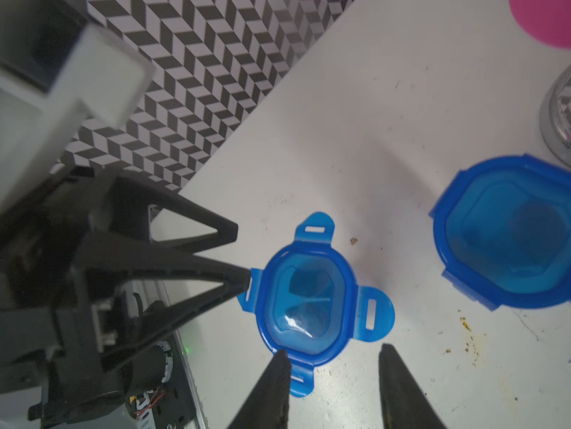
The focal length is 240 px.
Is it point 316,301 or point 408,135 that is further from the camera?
point 408,135

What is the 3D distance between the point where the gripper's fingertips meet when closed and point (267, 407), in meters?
0.035

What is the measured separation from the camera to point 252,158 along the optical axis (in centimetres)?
44.3

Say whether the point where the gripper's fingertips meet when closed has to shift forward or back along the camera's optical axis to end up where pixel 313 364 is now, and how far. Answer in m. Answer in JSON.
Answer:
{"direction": "forward", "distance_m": 0.067}

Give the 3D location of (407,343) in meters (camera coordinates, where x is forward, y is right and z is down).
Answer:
(0.247, 0.138, 0.136)

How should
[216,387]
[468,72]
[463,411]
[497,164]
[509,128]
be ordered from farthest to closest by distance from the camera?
[216,387], [468,72], [509,128], [463,411], [497,164]

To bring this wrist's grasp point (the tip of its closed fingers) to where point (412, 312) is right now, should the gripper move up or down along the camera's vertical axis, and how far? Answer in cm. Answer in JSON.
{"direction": "down", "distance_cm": 5.0}

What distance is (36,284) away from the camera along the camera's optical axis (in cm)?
11.2

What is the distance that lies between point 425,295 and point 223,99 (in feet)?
1.515

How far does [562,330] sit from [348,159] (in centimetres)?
29.3

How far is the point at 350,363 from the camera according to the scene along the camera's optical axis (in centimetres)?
27.2

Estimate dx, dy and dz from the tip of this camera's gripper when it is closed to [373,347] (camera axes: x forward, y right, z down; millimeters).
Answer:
(172, 90, 91)

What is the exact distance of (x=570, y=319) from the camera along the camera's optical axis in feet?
0.605

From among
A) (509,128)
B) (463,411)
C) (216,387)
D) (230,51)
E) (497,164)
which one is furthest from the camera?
(230,51)

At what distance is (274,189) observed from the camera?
0.403 meters

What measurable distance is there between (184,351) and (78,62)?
40.3 centimetres

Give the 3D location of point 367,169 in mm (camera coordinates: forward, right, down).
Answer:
(330, 119, -59)

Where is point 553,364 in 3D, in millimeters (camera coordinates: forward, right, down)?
(182, 249, 130)

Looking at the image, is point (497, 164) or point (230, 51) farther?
point (230, 51)

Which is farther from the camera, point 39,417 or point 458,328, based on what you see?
point 39,417

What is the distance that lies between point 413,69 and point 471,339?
34.5 cm

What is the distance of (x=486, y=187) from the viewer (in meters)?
0.135

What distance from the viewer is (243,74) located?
0.471 m

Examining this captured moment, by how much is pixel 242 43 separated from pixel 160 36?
123 mm

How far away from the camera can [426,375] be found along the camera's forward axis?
23.1 cm

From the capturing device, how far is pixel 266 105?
46.3 centimetres

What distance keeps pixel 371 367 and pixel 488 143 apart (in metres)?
0.288
